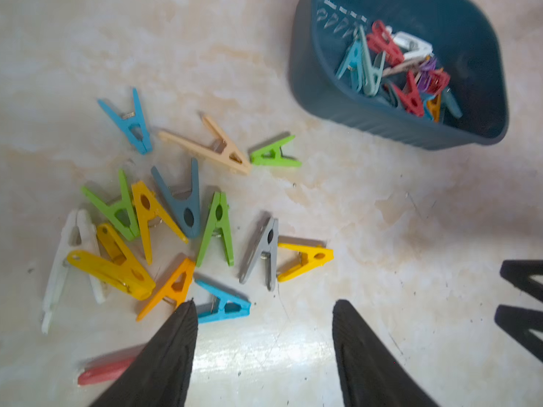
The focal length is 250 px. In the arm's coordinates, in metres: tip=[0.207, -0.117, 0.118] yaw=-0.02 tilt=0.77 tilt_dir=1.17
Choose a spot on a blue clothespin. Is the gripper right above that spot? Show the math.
Blue clothespin: pixel (130, 122)
Where the gripper would land: (213, 279)
Gap right in the picture ≈ -0.070 m
Gap up in the picture ≈ 0.111 m
Picture right, in the arm's axes = (cos(yaw), sin(yaw)) = (cos(-0.02), sin(-0.02)) = (1.000, -0.020)
Picture up, in the arm's axes = (-sin(yaw), cos(yaw)) = (0.020, 1.000)
Move = gap right × picture right + gap up × picture up = -0.070 × (1.000, -0.020) + 0.111 × (0.020, 1.000) = (-0.068, 0.112) m
Goal = tip + move = (0.207, -0.117) + (-0.068, 0.112) = (0.139, -0.005) m
Length of the move = √((-0.068)² + 0.112²) = 0.131 m
Lined up (within 0.02 m)? 0.131 ≥ 0.02, so no
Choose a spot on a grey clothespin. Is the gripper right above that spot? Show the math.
Grey clothespin: pixel (266, 246)
Where the gripper would land: (213, 279)
Gap right in the picture ≈ 0.043 m
Gap up in the picture ≈ 0.024 m
Picture right, in the arm's axes = (cos(yaw), sin(yaw)) = (cos(-0.02), sin(-0.02)) = (1.000, -0.020)
Picture up, in the arm's axes = (-sin(yaw), cos(yaw)) = (0.020, 1.000)
Move = gap right × picture right + gap up × picture up = 0.043 × (1.000, -0.020) + 0.024 × (0.020, 1.000) = (0.043, 0.023) m
Goal = tip + move = (0.207, -0.117) + (0.043, 0.023) = (0.250, -0.094) m
Length of the move = √(0.043² + 0.023²) = 0.049 m
Lined up (within 0.02 m)? 0.049 ≥ 0.02, so no
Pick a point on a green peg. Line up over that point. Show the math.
Green peg: pixel (218, 220)
Where the gripper would land: (213, 279)
Gap right in the picture ≈ 0.000 m
Gap up in the picture ≈ 0.043 m
Picture right, in the arm's axes = (cos(yaw), sin(yaw)) = (cos(-0.02), sin(-0.02)) = (1.000, -0.020)
Picture up, in the arm's axes = (-sin(yaw), cos(yaw)) = (0.020, 1.000)
Move = gap right × picture right + gap up × picture up = 0.000 × (1.000, -0.020) + 0.043 × (0.020, 1.000) = (0.001, 0.043) m
Goal = tip + move = (0.207, -0.117) + (0.001, 0.043) = (0.208, -0.074) m
Length of the move = √(0.001² + 0.043²) = 0.043 m
Lined up to begin with (within 0.02 m)? 0.043 ≥ 0.02, so no
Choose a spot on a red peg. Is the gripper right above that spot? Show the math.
Red peg: pixel (379, 40)
Where the gripper would land: (213, 279)
Gap right in the picture ≈ 0.181 m
Gap up in the picture ≈ 0.242 m
Picture right, in the arm's axes = (cos(yaw), sin(yaw)) = (cos(-0.02), sin(-0.02)) = (1.000, -0.020)
Picture up, in the arm's axes = (-sin(yaw), cos(yaw)) = (0.020, 1.000)
Move = gap right × picture right + gap up × picture up = 0.181 × (1.000, -0.020) + 0.242 × (0.020, 1.000) = (0.186, 0.238) m
Goal = tip + move = (0.207, -0.117) + (0.186, 0.238) = (0.393, 0.121) m
Length of the move = √(0.186² + 0.238²) = 0.302 m
Lined up (within 0.02 m)? 0.302 ≥ 0.02, so no
